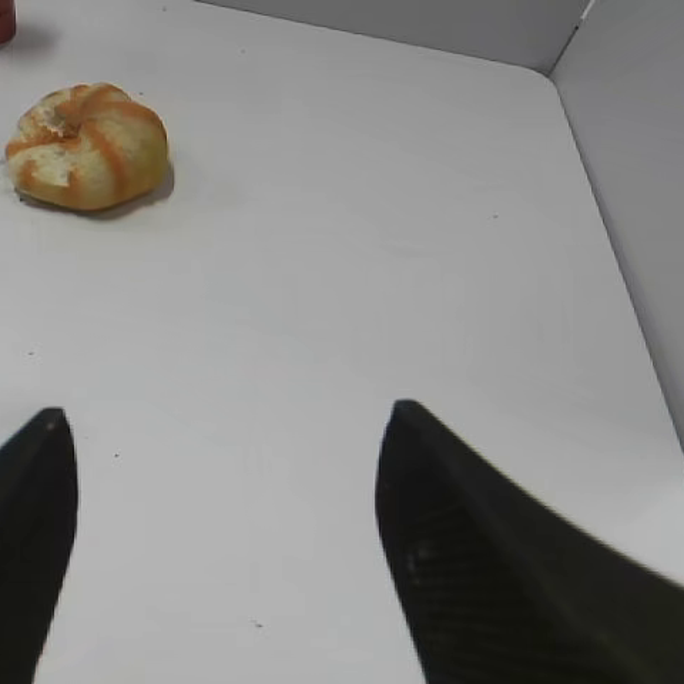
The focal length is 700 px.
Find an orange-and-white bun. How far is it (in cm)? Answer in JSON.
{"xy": [87, 146], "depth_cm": 43.5}
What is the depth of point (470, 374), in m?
0.401
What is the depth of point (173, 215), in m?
0.467
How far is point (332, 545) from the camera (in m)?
0.330
